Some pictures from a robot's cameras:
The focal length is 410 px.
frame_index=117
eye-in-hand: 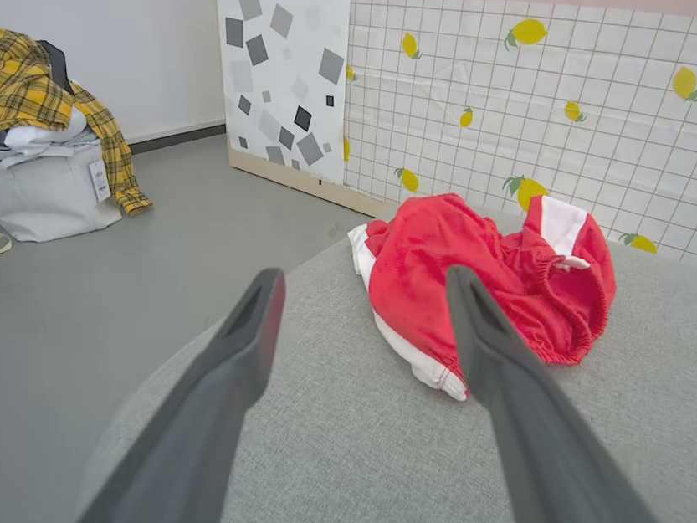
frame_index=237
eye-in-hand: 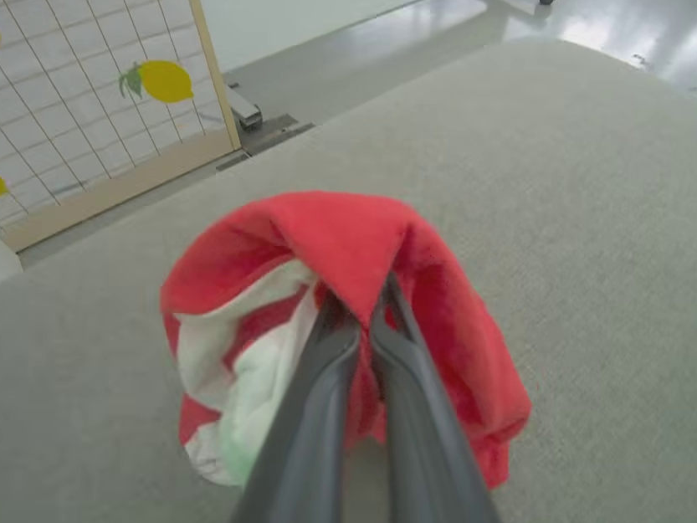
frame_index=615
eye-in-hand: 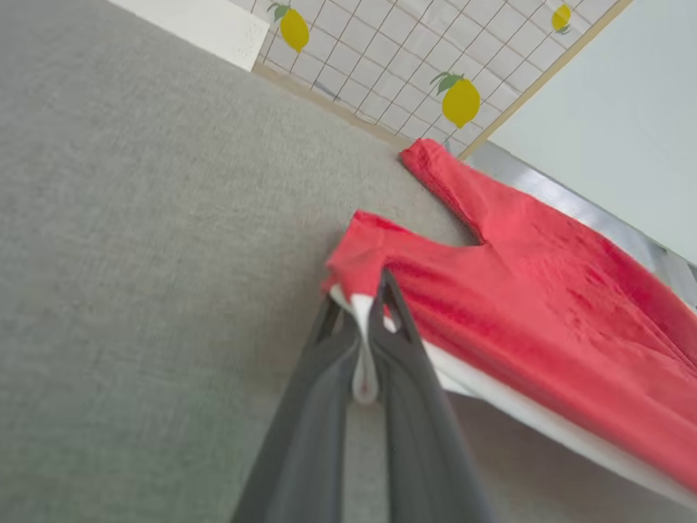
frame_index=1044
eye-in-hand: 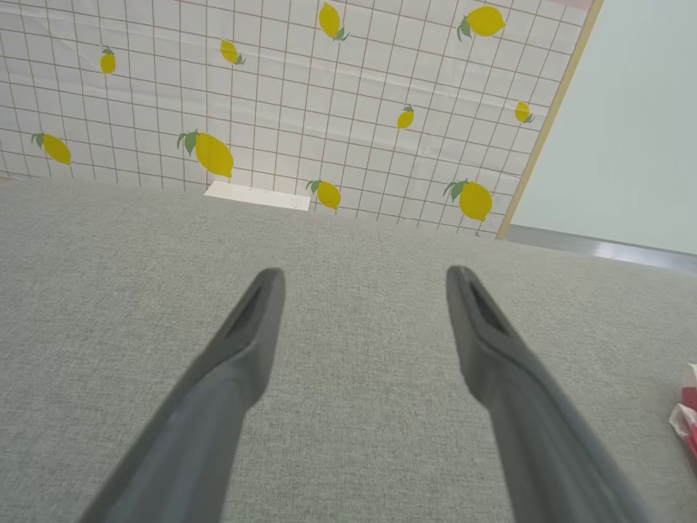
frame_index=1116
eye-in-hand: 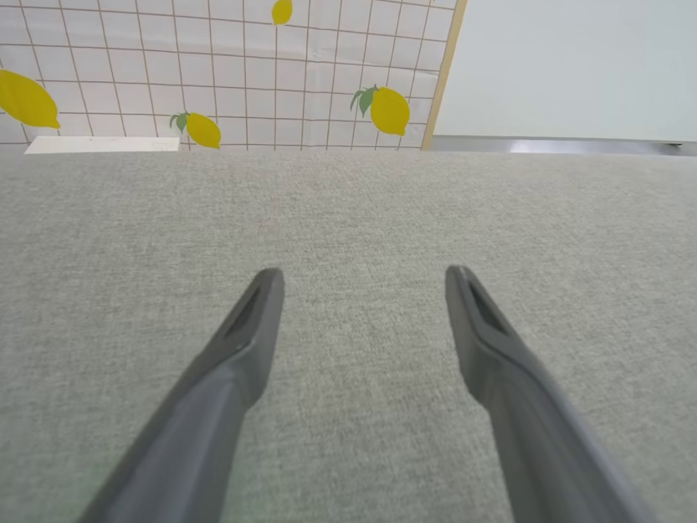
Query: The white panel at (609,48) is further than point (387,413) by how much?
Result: 863 millimeters farther.
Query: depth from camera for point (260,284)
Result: Looks like 98 millimeters.
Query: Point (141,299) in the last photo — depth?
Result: 130 millimeters, roughly.
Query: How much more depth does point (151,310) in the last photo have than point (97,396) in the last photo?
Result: Around 24 millimeters, I think.
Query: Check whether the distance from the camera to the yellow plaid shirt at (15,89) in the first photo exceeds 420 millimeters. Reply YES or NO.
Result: YES.
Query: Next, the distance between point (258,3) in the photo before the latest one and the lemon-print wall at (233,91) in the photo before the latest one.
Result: I'd say 166 millimeters.
